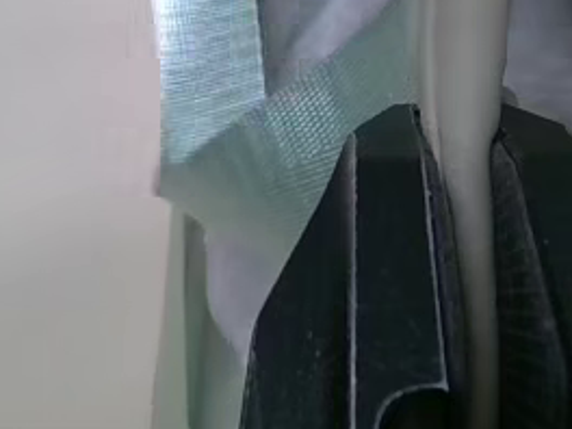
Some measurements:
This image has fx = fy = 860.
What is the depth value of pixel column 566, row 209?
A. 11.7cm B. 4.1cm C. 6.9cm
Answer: C
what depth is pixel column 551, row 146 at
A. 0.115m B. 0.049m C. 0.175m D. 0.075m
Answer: D
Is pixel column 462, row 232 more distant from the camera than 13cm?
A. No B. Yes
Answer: A
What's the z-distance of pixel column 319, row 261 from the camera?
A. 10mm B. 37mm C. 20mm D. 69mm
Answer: D
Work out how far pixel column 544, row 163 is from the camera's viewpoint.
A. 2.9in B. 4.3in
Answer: A
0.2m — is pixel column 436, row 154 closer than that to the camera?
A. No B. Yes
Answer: B
